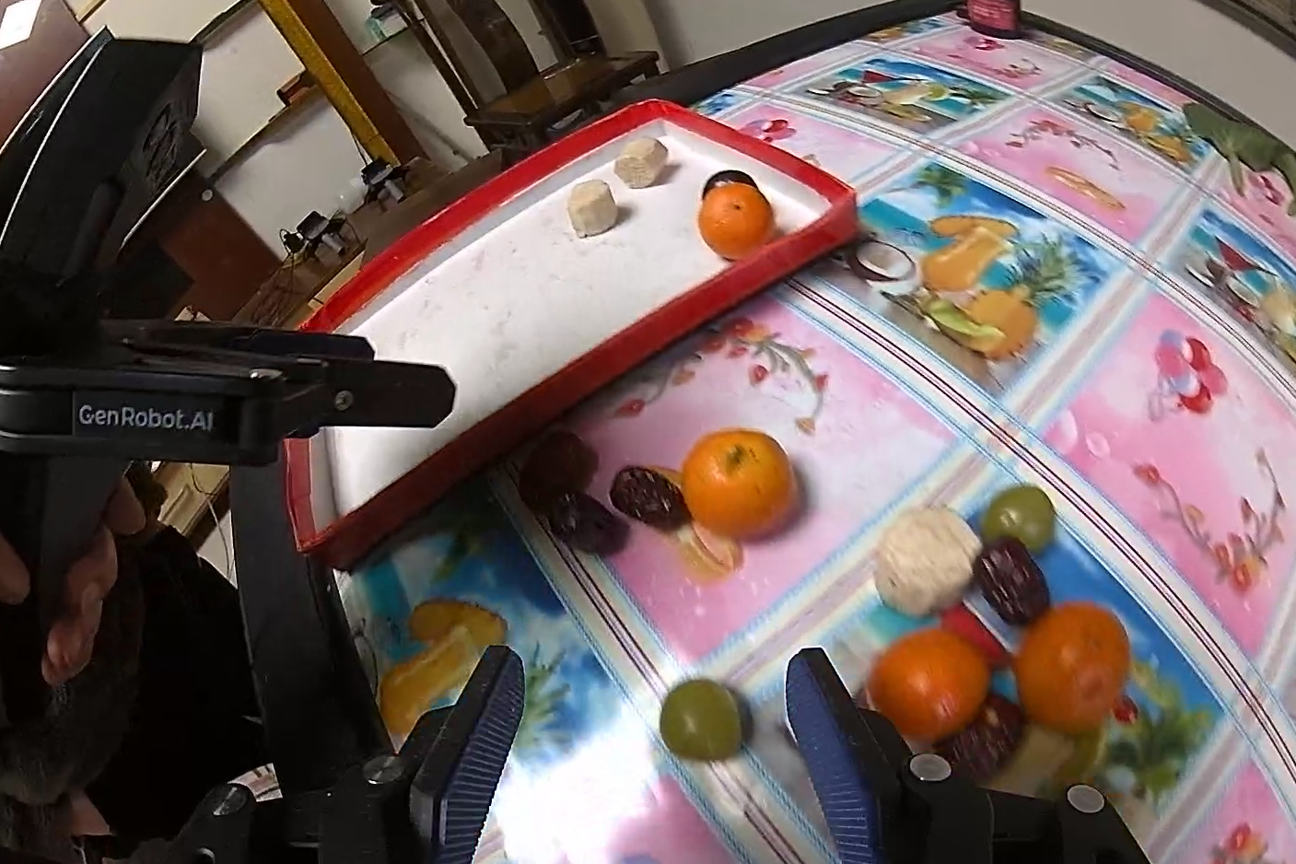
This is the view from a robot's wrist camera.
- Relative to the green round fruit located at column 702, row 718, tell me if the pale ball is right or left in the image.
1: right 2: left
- 1
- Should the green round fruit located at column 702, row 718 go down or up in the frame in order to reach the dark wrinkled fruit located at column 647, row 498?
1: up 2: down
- 1
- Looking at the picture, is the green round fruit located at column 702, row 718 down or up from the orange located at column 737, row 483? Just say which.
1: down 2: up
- 1
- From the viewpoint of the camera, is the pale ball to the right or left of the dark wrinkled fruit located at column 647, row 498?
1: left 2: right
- 2
